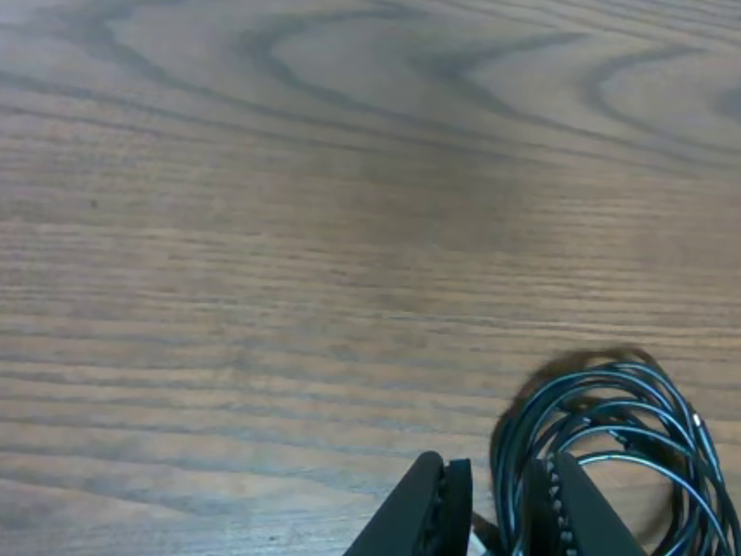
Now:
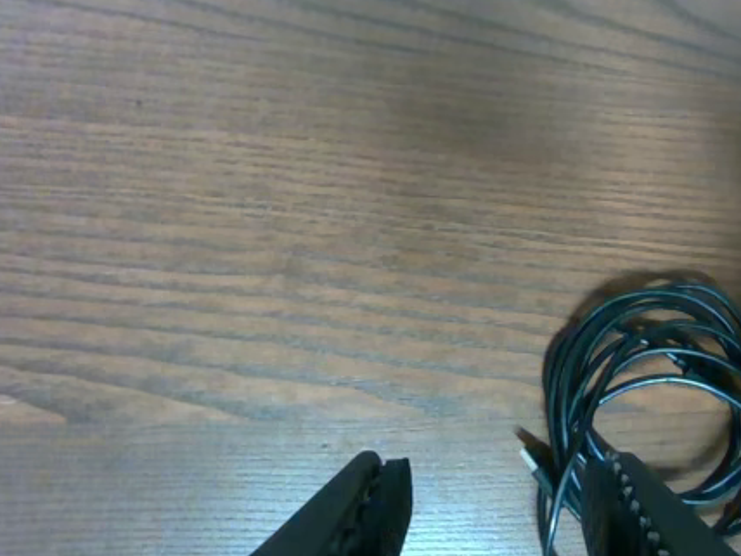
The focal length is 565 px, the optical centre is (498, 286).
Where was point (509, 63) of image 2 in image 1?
[453, 160]
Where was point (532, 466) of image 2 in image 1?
[481, 550]
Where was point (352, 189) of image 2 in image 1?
[303, 282]
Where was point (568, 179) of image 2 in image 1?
[510, 266]
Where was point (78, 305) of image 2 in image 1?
[21, 405]
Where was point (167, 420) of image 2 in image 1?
[109, 519]
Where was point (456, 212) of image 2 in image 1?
[404, 300]
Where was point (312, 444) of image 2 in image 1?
[260, 537]
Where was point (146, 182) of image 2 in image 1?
[98, 280]
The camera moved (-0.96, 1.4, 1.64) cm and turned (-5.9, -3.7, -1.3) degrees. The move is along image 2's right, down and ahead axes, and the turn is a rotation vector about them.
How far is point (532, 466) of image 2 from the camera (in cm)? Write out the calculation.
In image 1: (481, 550)
Lens distortion: small
Corrected for the turn = (481, 550) rotated by (5.9, 3.7, 1.3) degrees = (512, 482)
Parallax in x = 512 - 532 = -20 px
Pixels from centre = 512 - 498 = 14 px
Depth = (focal length * move right - pixels from centre * move ahead) / parallax = (565 * (-0.96) - 14 * 1.64) / (-20) = (-542.4 - 22.96) / (-20) = -565.36 / (-20) = 28.3 cm
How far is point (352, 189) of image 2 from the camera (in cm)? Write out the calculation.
In image 1: (303, 282)
Lens distortion: small
Corrected for the turn = (303, 282) rotated by (5.9, 3.7, 1.3) degrees = (343, 220)
Parallax in y = 220 - 189 = 31 px
Pixels from centre = 220 - 286 = -66 px
Depth = (focal length * move down - pixels from centre * move ahead) / parallax = (565 * 1.4 - (-66) * 1.64) / 31 = (791 - (-108.24)) / 31 = 899.24 / 31 = 29.0 cm
